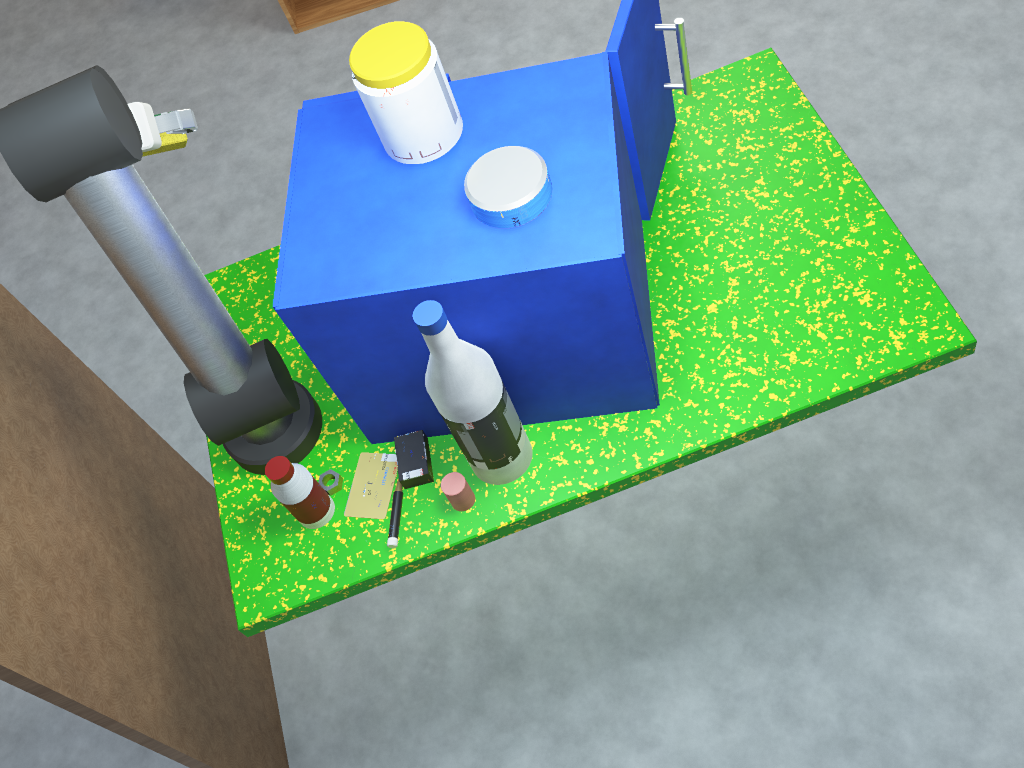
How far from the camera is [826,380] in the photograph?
1.250m

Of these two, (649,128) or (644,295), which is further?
(649,128)

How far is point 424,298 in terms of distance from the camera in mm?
1092

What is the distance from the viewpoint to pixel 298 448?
1.337m

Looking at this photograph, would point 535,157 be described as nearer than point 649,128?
Yes

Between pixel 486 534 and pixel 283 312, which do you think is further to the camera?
pixel 486 534

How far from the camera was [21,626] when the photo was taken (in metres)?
1.209

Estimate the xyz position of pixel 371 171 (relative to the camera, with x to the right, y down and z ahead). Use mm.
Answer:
(-152, -230, 1177)

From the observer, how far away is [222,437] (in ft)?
4.214

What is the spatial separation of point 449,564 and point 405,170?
0.971 metres

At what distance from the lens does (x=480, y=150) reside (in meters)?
1.156

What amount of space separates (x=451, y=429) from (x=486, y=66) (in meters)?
1.653

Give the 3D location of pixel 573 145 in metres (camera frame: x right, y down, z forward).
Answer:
(0.064, -0.247, 1.128)

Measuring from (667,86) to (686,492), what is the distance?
78.5cm

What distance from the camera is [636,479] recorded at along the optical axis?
1.256m

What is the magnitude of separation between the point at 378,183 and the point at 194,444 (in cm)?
123.3

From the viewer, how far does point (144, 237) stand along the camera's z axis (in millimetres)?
1120
